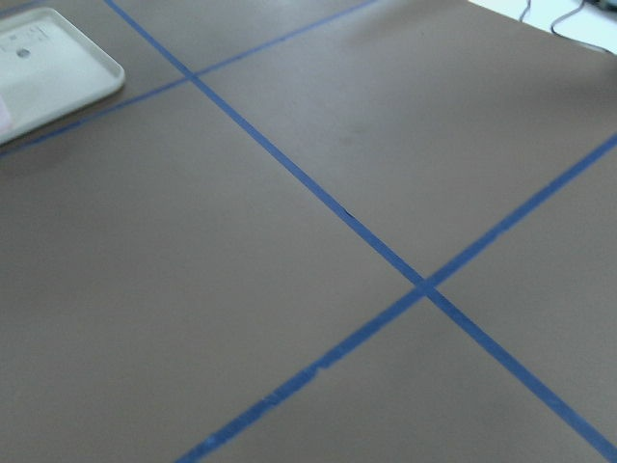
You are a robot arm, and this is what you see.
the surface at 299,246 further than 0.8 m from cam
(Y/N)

N

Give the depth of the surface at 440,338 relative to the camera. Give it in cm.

31.3 cm

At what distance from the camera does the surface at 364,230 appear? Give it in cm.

38.1 cm

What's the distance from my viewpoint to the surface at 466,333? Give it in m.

0.314 m

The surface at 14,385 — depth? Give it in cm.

31.1 cm

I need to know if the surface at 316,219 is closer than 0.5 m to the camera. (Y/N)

Y

